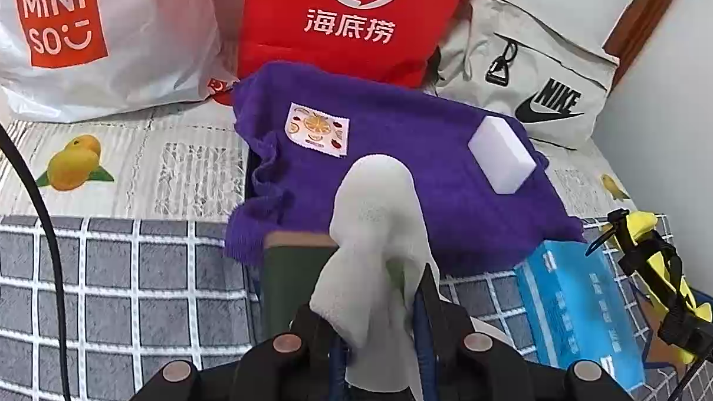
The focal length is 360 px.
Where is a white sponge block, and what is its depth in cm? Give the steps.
Position in the image: (504, 156)
Edge pixels: (480, 168), (520, 141)
Apparent size = sqrt((520 - 480)^2 + (168 - 141)^2) = 48 px
Actual size: about 5.6 cm
Depth = focal length * actual size / apparent size = 360 * 5.6 / 48 = 42.0 cm
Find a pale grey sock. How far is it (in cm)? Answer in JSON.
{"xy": [374, 245], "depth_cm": 9.7}
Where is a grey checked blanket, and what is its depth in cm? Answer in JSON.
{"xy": [91, 303], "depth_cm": 17.7}
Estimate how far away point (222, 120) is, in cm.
33.5
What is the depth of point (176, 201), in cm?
26.2
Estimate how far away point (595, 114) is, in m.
0.522
